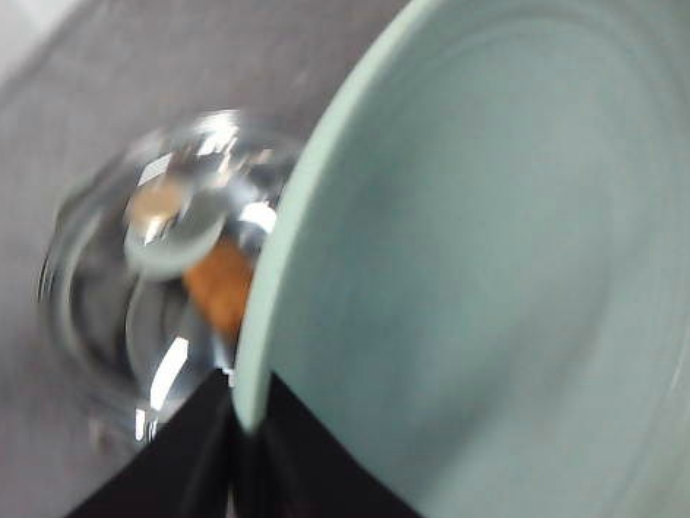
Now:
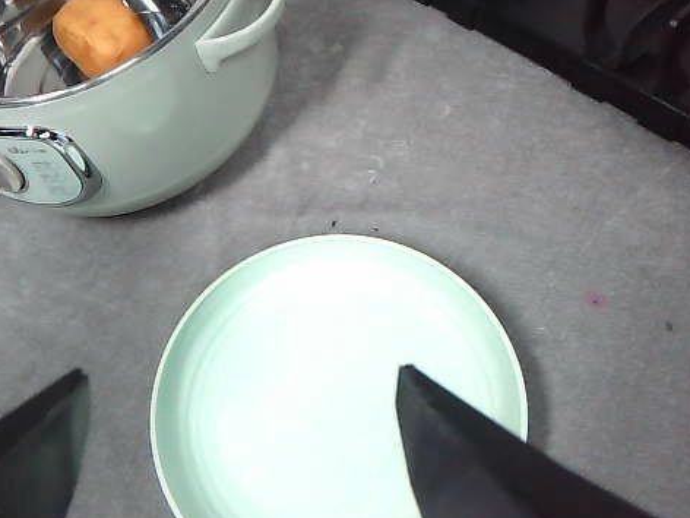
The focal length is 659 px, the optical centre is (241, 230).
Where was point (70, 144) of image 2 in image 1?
hidden
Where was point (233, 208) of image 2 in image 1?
hidden
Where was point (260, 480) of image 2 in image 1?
out of view
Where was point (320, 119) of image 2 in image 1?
hidden
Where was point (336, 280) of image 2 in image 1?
out of view
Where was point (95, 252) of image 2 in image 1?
hidden
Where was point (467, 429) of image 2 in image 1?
on the gripper
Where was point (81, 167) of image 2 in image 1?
hidden
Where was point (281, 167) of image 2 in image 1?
hidden
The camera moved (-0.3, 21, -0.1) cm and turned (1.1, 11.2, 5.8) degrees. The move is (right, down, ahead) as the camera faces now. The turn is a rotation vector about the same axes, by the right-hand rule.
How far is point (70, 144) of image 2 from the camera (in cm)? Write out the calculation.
Same point in image 1: hidden, so can't triangulate
Depth by eye ≈ 39.7 cm
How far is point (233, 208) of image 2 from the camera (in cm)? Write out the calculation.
Same point in image 1: hidden, so can't triangulate
Depth by eye ≈ 47.2 cm
